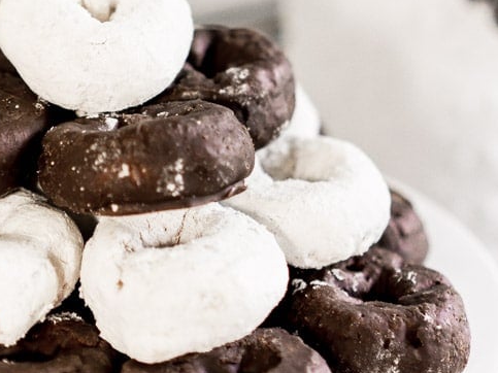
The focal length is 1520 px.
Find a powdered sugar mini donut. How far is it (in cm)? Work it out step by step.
Position in the image: (179, 280)
Edges: (81, 291), (286, 267)
Apparent span = √((286 - 81)² + (291 - 267)²) = 206 px
Actual span ≈ 5.2 cm
Distance = focal length × actual span / apparent span = 1520 × 5.2 / 206 = 38.4 cm
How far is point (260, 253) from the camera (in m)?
0.391
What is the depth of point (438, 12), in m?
0.516
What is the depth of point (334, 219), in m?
0.418
